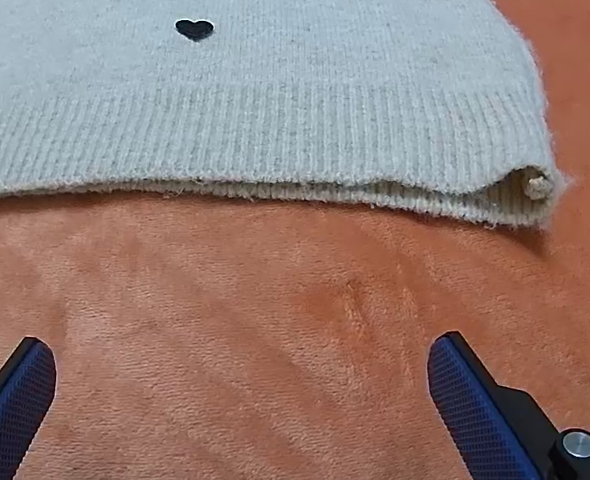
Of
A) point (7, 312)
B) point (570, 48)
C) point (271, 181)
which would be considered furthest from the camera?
point (570, 48)

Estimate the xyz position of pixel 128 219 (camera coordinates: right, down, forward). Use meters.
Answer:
(-0.066, -0.008, 0.190)

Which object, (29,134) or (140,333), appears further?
(29,134)

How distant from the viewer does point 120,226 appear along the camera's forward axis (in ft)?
0.62

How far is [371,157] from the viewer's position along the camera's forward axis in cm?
20.2

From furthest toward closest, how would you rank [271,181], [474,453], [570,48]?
[570,48]
[271,181]
[474,453]

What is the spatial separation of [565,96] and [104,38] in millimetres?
270

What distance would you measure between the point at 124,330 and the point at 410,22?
23.1 cm

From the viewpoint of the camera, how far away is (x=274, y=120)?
0.22 metres

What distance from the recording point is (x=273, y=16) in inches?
10.59

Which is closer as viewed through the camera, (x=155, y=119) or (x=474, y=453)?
(x=474, y=453)

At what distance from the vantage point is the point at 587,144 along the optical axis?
0.751 ft

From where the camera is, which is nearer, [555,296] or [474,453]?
[474,453]

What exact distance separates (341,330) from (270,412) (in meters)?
0.04

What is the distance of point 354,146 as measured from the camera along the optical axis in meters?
0.21

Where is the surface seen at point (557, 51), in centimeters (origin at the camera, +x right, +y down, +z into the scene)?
(17.5, -11.9, 27.7)

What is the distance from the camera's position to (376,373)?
0.16 meters

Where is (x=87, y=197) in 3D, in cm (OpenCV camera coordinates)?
(-8.7, -1.7, 19.5)

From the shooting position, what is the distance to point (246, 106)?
0.727 feet

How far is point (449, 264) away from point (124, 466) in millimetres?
135

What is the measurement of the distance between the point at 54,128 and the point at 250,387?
0.498 feet

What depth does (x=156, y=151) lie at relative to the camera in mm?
204

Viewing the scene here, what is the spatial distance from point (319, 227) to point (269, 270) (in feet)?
0.09
